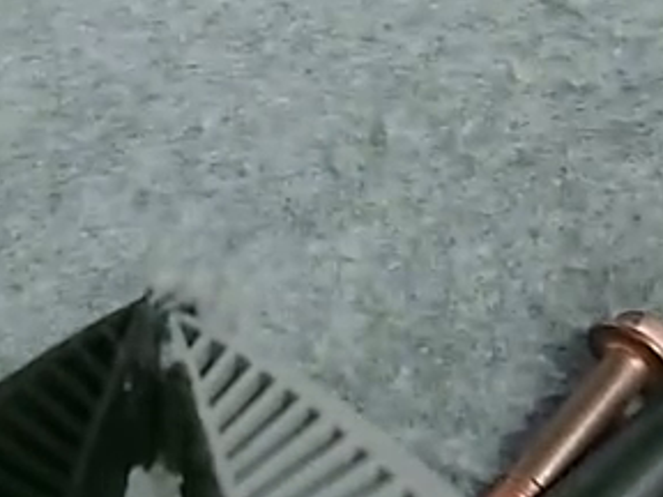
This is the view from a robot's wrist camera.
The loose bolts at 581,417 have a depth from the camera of 215 mm.
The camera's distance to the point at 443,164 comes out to 279 mm.
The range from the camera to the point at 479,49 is 311 mm.
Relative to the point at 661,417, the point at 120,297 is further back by 50 mm.
